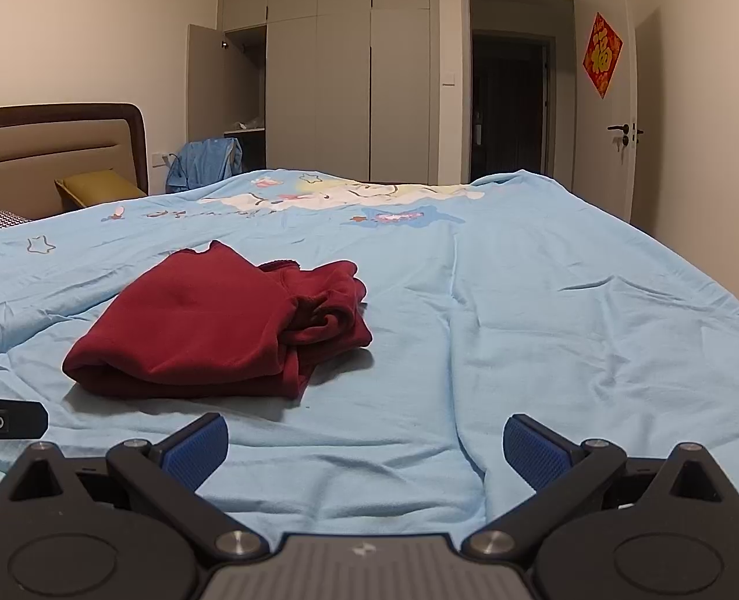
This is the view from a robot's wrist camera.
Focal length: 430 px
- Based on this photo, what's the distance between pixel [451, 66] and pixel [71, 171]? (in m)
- About 2.439 m, straight-line.
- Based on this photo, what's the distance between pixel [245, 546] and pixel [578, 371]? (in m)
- About 0.342 m, straight-line.
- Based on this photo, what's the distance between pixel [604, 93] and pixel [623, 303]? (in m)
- About 2.306 m, straight-line.
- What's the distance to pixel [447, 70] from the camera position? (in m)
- It's roughly 2.653 m from the lens.
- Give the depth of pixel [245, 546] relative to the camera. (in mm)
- Looks like 56 mm.
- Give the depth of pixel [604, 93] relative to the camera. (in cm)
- Depth: 206.9 cm.
